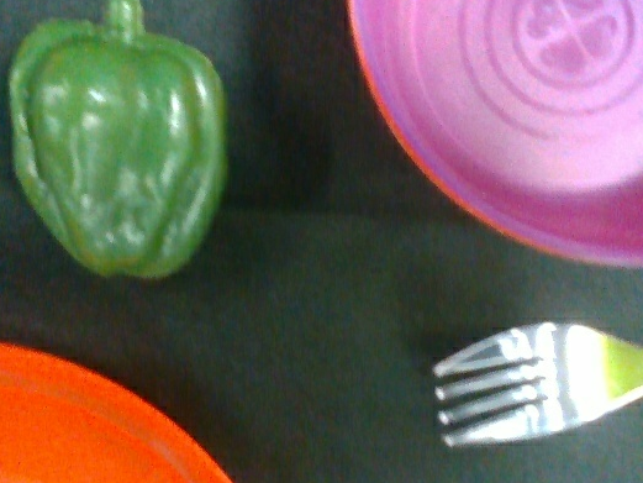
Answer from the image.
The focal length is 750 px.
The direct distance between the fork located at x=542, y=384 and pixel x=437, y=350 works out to 0.029 metres.
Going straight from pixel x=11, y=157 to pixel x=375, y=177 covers 0.099 metres.
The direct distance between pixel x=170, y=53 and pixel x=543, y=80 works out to 0.096 metres.
